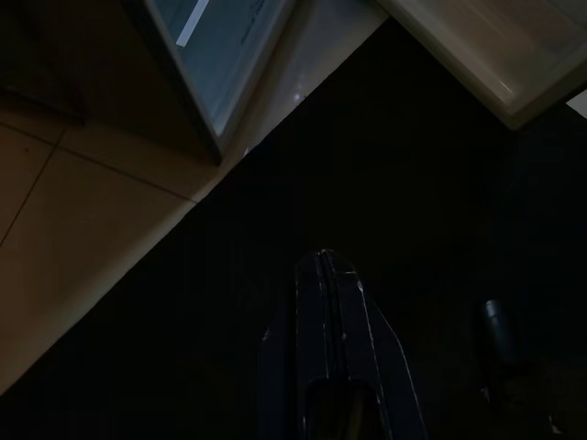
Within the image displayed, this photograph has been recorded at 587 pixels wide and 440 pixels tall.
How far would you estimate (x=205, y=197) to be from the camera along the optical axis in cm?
68.8

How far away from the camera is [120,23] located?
315 mm

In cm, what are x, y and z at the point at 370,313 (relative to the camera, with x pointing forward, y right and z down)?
(7.8, 1.6, 2.0)

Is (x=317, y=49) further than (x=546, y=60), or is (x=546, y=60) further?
(x=317, y=49)

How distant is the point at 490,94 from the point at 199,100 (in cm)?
50.7

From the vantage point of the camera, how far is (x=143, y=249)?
0.68 m

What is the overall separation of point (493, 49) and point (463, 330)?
48.0 cm

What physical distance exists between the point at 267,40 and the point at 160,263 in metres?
0.45

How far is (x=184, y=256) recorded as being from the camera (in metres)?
0.67

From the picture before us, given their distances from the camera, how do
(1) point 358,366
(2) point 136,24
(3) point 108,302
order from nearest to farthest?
(1) point 358,366 < (2) point 136,24 < (3) point 108,302

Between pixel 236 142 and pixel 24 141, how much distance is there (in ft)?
1.47

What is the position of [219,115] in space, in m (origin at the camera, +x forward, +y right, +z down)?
(0.623, -0.127, -0.177)

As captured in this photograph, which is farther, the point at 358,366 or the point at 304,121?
the point at 304,121

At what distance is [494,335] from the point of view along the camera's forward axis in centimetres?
60.8

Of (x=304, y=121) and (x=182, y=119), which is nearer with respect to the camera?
(x=182, y=119)

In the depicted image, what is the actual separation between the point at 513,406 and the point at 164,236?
66.1 centimetres

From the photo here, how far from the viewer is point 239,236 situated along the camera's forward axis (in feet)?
2.21

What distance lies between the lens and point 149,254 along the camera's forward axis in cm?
67.1

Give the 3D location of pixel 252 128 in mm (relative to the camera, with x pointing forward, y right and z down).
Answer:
(713, -81, -175)

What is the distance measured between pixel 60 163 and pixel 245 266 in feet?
1.44

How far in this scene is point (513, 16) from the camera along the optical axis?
1.771 feet

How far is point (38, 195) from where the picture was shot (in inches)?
28.27

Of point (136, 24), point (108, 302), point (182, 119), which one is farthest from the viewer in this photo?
point (108, 302)
